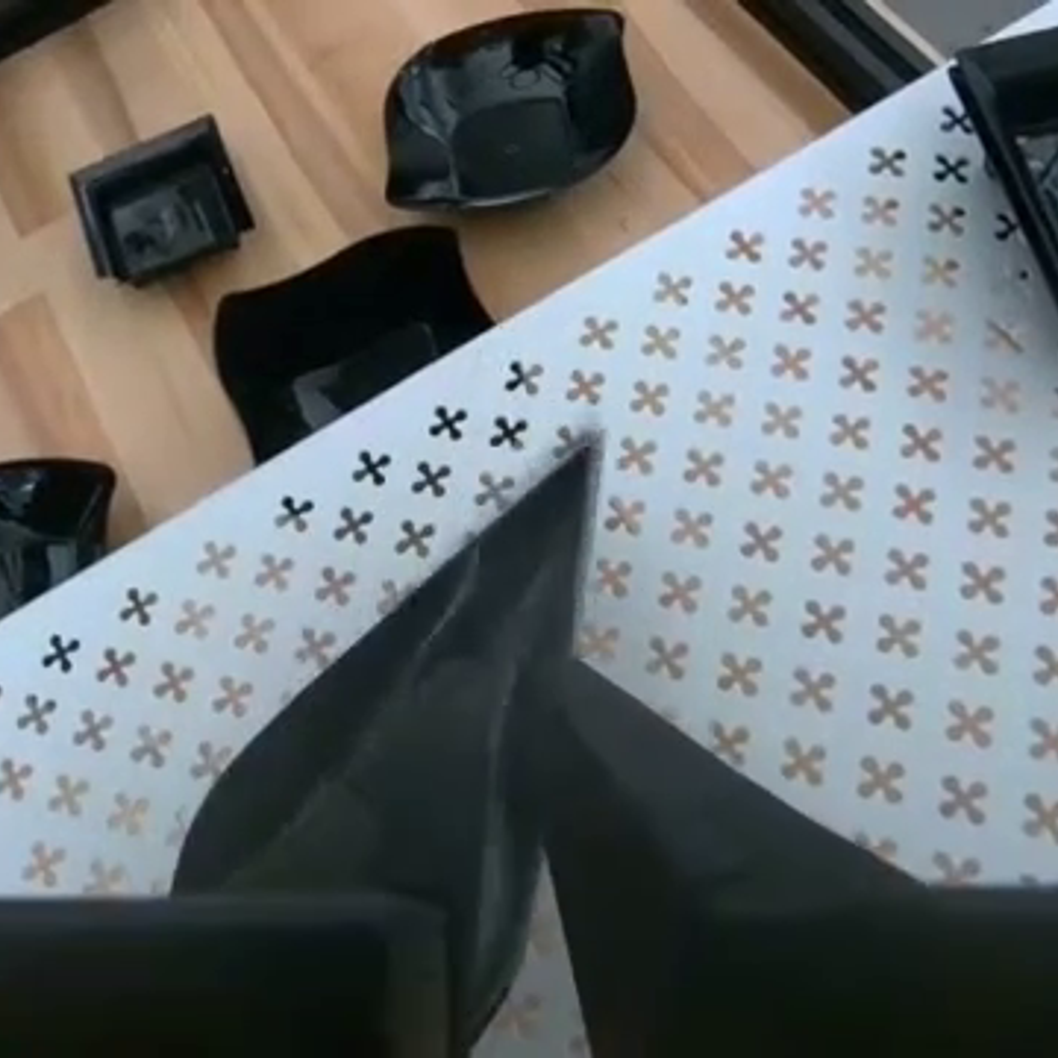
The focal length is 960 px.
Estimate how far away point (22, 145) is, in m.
0.404
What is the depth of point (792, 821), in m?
0.068
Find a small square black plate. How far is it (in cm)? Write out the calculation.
Pixel: (160, 201)
Edges: (86, 236), (233, 176)
Apparent size = sqrt((233 - 86)^2 + (236 - 176)^2) = 159 px
Real size: about 6.0 cm
Distance from the camera = focal length * real size / apparent size = 960 * 6.0 / 159 = 36.2 cm
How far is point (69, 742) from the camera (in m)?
0.164
